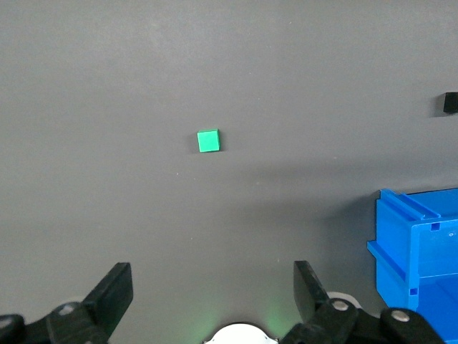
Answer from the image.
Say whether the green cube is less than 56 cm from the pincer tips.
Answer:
yes
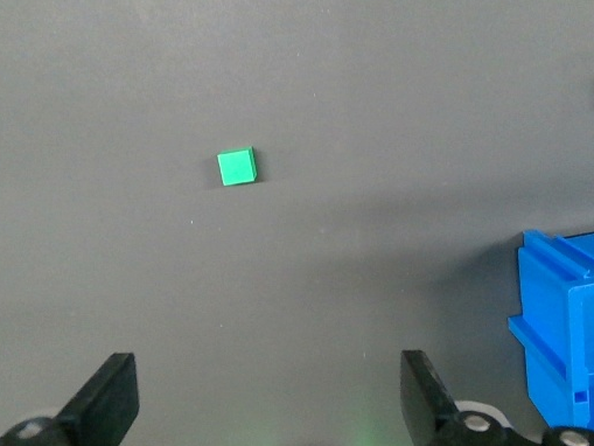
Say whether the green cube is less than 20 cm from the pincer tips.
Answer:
no
